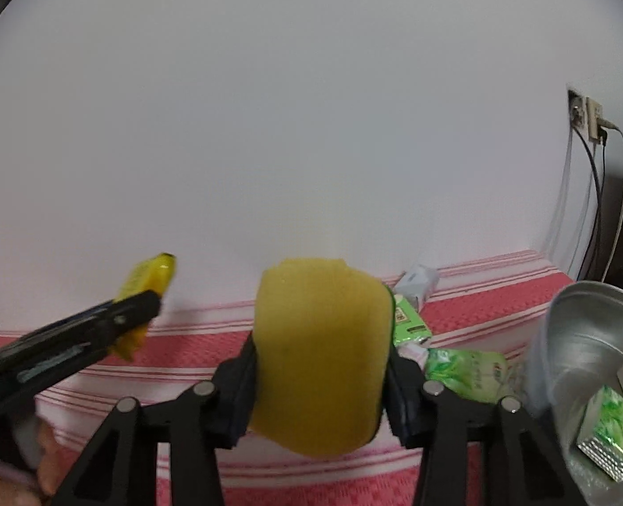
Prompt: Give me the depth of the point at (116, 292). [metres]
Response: 0.309 m

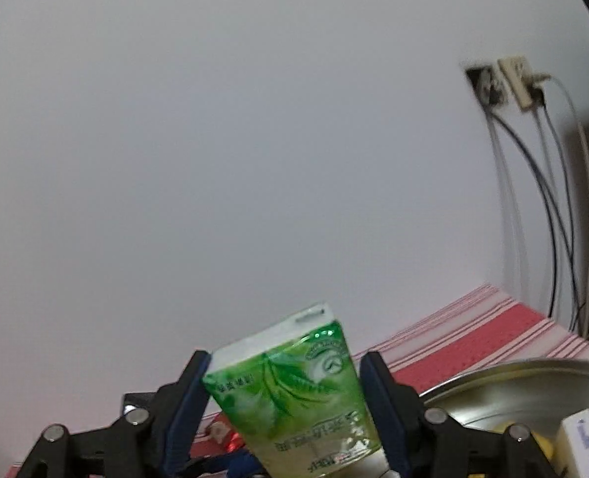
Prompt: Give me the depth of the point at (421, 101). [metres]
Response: 0.334 m

